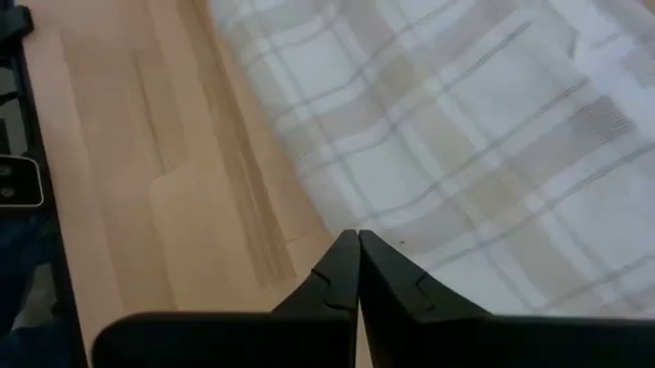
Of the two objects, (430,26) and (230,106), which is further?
(230,106)

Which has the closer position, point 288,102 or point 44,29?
point 288,102

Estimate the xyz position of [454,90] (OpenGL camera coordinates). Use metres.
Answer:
(0.070, 0.053, -0.184)

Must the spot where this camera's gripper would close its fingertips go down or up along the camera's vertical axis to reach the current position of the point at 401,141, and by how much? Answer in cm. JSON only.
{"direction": "up", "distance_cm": 4.4}

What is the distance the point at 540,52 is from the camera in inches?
6.79

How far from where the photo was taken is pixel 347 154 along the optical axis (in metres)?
0.20

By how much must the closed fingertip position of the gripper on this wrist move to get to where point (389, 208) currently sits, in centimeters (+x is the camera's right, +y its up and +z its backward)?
(2.4, 0.6, -8.1)

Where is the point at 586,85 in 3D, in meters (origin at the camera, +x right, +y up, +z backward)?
(0.130, 0.051, -0.166)

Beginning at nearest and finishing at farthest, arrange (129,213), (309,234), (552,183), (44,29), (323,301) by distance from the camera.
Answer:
(323,301)
(552,183)
(309,234)
(129,213)
(44,29)

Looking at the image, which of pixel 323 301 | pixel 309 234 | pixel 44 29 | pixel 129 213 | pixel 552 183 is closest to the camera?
pixel 323 301

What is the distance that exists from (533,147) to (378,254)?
13.2 centimetres

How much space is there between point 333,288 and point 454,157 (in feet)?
0.46

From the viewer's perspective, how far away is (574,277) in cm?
16.1

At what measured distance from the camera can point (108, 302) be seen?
0.808 feet

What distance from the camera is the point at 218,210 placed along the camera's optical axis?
22.5cm

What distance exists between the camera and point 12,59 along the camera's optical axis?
0.30 m

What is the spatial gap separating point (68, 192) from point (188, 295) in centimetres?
14.3

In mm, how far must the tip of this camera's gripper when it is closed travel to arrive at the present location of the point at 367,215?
85

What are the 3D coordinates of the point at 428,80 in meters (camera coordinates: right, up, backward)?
(0.057, 0.060, -0.188)

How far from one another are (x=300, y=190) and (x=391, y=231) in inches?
2.41

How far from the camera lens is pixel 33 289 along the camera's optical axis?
0.873ft

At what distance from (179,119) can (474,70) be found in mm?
199

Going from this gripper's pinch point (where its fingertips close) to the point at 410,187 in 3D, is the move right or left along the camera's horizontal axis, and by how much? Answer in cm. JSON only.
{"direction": "right", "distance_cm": 3.6}

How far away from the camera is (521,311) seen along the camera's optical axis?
6.55 inches

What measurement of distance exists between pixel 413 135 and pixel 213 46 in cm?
15.7

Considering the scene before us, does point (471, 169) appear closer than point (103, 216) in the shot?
Yes

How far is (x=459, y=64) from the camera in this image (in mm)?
184
